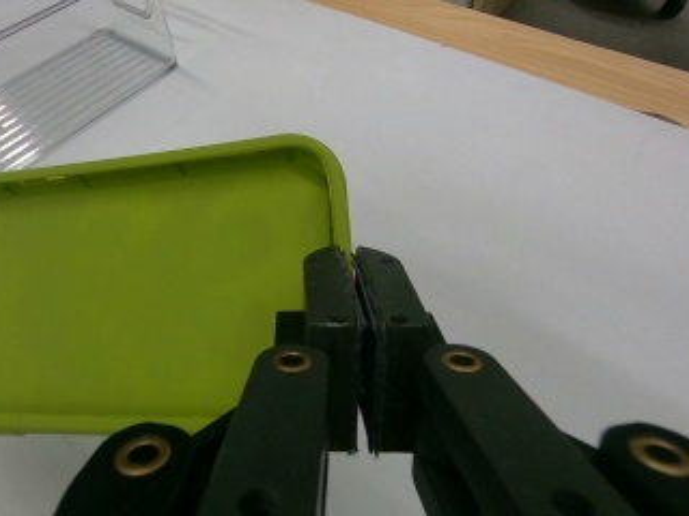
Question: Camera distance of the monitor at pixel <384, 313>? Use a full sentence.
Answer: I don't see any monitor in this image.

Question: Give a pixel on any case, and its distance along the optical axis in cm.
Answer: <100, 312>, 11.1 cm

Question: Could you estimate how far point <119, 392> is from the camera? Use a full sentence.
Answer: Looking through the camera, point <119, 392> is about 10.2 cm away.

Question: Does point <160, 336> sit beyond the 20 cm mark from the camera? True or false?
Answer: False

